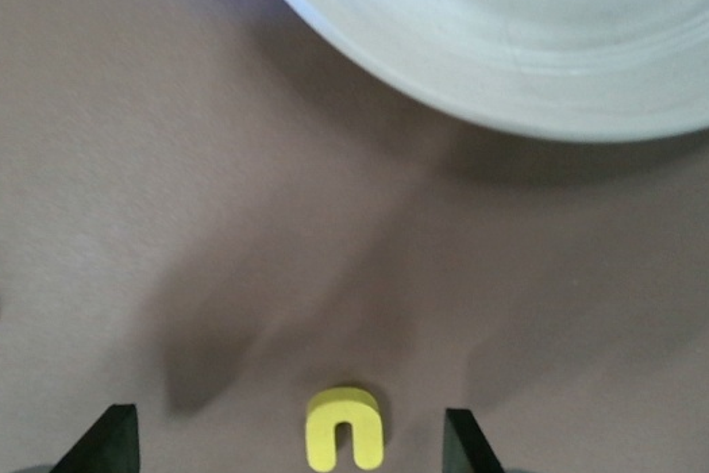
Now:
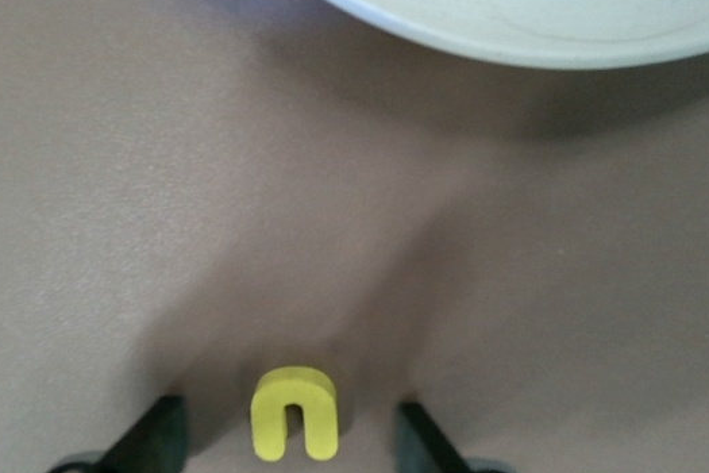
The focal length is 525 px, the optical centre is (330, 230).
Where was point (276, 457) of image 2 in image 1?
[328, 468]
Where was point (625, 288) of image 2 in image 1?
[631, 311]
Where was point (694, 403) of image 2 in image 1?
[688, 407]
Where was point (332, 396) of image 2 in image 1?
[378, 413]
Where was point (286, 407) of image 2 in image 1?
[337, 425]
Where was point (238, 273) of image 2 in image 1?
[292, 307]
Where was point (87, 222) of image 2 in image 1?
[153, 265]
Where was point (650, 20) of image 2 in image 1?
[657, 93]
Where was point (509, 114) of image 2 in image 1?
[533, 165]
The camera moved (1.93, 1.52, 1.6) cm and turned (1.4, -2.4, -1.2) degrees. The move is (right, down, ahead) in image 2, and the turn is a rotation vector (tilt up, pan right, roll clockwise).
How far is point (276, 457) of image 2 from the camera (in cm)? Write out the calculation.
Same point in image 1: (328, 468)
Lens distortion: small
Without the rotation = (328, 468) rotated by (-1.4, 2.4, 1.2) degrees = (345, 484)
Parallax in x = 345 − 276 = 69 px
Pixels from centre = 345 − 330 = 15 px
Depth = (focal length × move right − pixels from centre × move ahead) / parallax = (525 × 1.93 − 15 × 1.6) / 69 = (1013.25 − 24) / 69 = 989.25 / 69 = 14.3 cm
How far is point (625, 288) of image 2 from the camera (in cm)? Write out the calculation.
Same point in image 1: (631, 311)
Lens distortion: small
Without the rotation = (631, 311) rotated by (-1.4, 2.4, 1.2) degrees = (660, 333)
Parallax in y = 333 − 288 = 45 px
Pixels from centre = 333 − 230 = 103 px
Depth = (focal length × move down − pixels from centre × move ahead) / parallax = (525 × 1.52 − 103 × 1.6) / 45 = (798 − 164.8) / 45 = 633.2 / 45 = 14.1 cm
